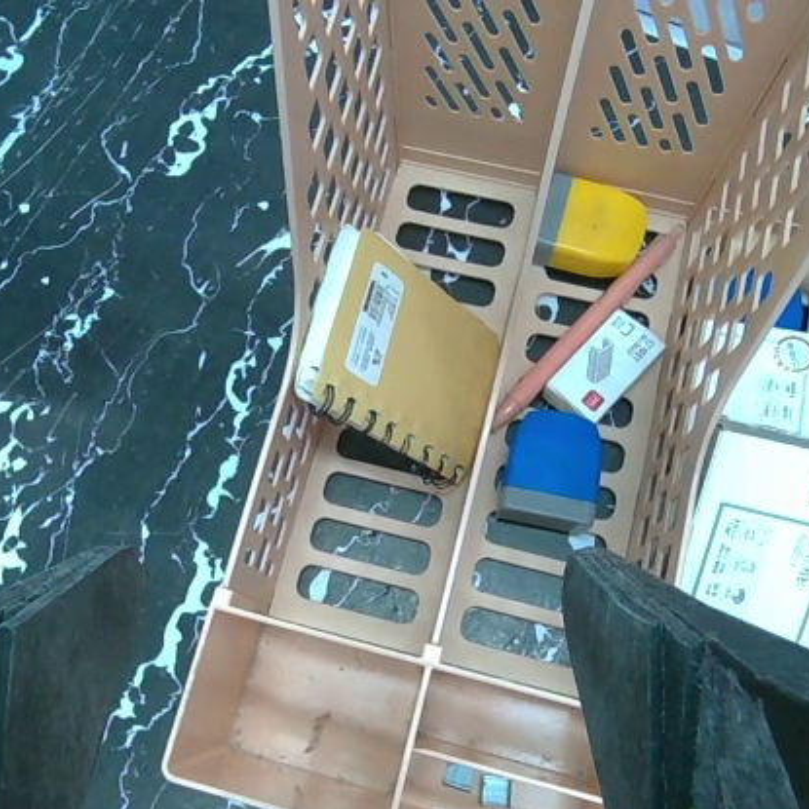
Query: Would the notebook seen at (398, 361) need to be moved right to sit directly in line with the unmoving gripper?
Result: No
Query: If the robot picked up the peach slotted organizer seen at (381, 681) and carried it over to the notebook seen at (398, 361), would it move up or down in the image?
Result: Up
